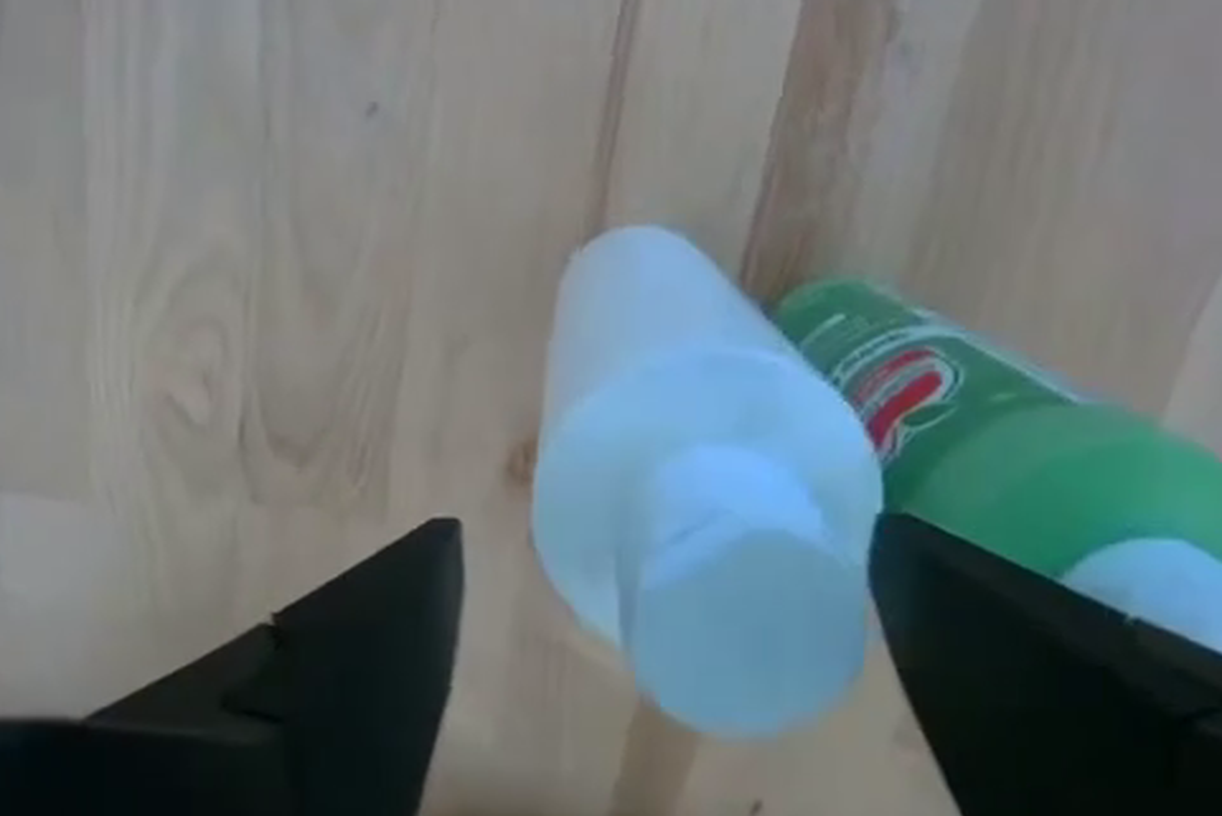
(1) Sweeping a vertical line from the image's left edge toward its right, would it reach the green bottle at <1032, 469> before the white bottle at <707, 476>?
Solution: no
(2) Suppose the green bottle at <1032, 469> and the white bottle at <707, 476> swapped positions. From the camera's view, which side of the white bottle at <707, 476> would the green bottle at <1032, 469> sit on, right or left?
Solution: left
